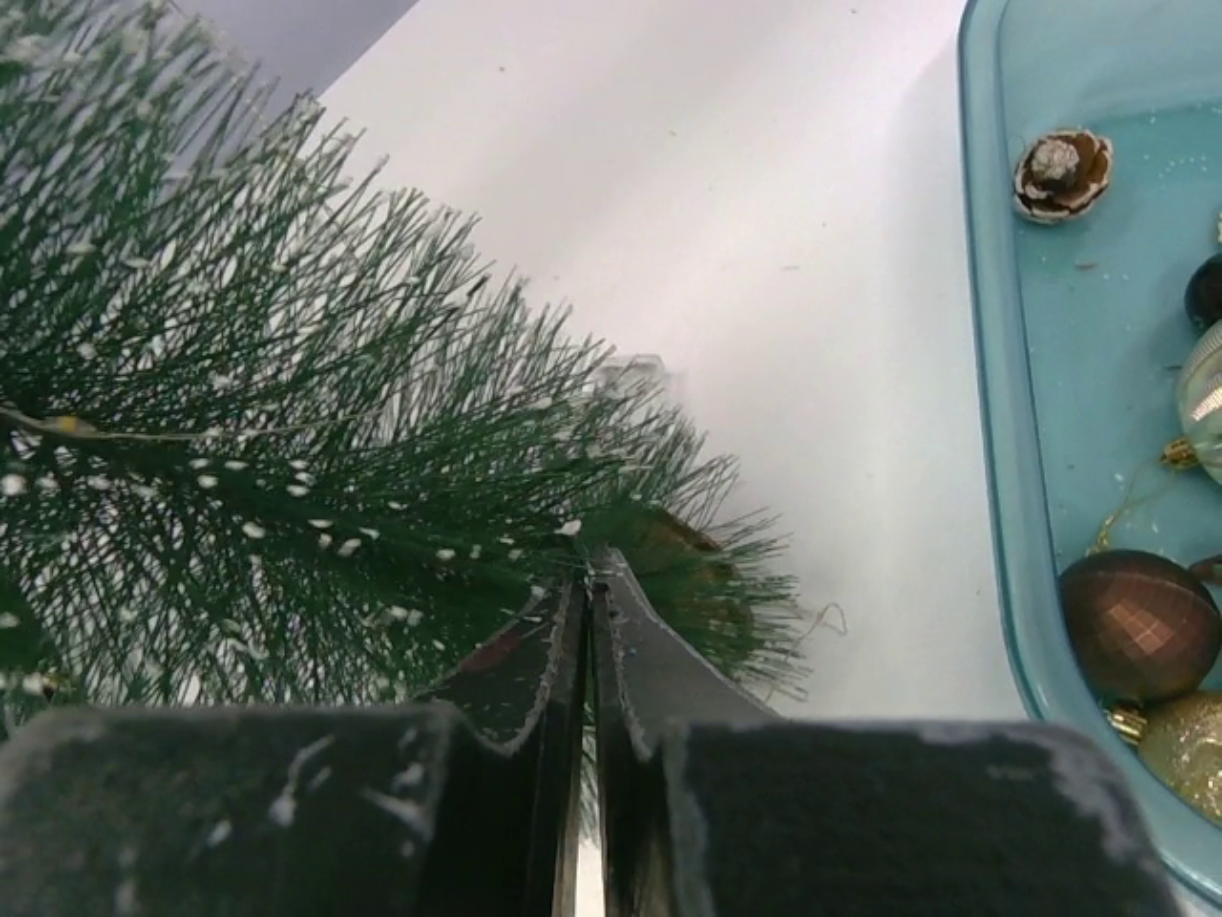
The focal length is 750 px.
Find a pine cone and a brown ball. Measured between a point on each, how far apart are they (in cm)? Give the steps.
Pine cone: at (1060, 169), depth ≈ 30.4 cm
Brown ball: at (1137, 623), depth ≈ 22.6 cm
Offset in the image plane ≈ 17.2 cm
Depth offset = 30.4 - 22.6 = 7.8 cm
Straight-line distance = sqrt(offset in the image plane^2 + depth offset^2) = sqrt(17.2^2 + 7.8^2) = 18.9 cm
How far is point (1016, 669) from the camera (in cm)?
19.8
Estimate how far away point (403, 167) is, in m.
0.47
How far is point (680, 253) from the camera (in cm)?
38.1
